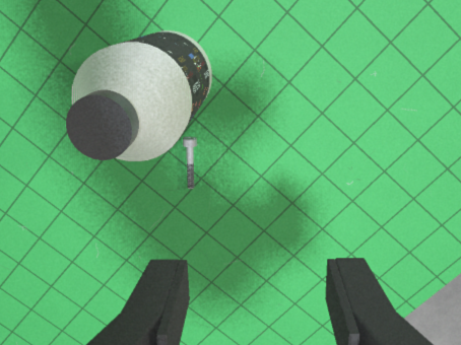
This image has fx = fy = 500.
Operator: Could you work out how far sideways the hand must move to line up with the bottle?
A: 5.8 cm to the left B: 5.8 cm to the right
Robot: A
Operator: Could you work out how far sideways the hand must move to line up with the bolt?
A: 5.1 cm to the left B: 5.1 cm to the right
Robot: A
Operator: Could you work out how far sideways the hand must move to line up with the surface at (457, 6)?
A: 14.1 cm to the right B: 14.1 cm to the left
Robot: A
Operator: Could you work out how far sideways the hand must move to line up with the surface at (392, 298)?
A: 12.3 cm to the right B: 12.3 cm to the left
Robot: A
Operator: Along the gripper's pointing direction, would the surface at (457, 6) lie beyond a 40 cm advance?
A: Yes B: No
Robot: B
